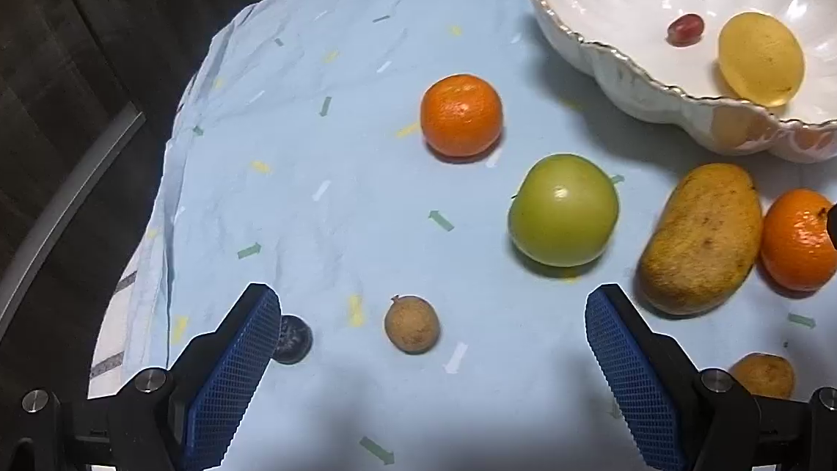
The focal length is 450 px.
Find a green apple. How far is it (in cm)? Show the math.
Position in the image: (563, 221)
Endpoints: (541, 265), (588, 159)
Apparent span = sqrt((588 - 541)^2 + (265 - 159)^2) = 116 px
Physical span ≈ 4.7 cm
Distance = focal length * physical span / apparent span = 450 * 4.7 / 116 = 18.2 cm
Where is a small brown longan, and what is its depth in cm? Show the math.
Position in the image: (410, 322)
Endpoints: (384, 325), (440, 325)
Apparent span = 440 - 384 = 56 px
Physical span ≈ 2.3 cm
Distance = focal length * physical span / apparent span = 450 * 2.3 / 56 = 18.5 cm
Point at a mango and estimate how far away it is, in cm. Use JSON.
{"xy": [699, 238], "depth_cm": 15.6}
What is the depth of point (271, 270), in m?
0.212
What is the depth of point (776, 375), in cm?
11.8
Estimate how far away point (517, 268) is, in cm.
19.5
